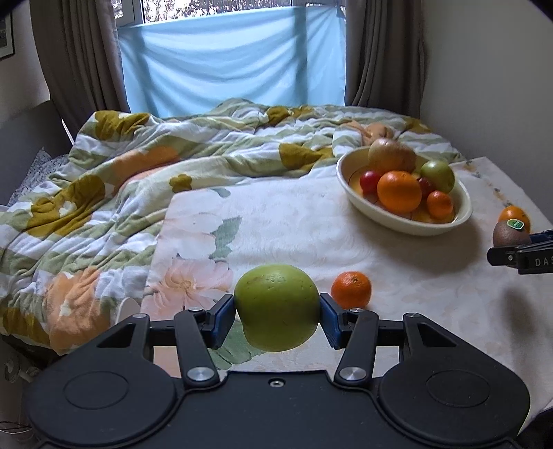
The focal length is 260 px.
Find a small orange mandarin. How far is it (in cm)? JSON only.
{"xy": [351, 289], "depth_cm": 19.9}
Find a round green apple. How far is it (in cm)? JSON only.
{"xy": [277, 307], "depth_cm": 12.0}
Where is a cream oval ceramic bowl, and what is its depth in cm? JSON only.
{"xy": [349, 191], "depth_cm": 28.1}
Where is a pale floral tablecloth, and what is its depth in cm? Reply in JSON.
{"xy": [294, 221], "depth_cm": 29.9}
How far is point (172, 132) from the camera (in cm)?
75.0
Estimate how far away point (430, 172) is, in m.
0.295
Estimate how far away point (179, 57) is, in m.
1.077
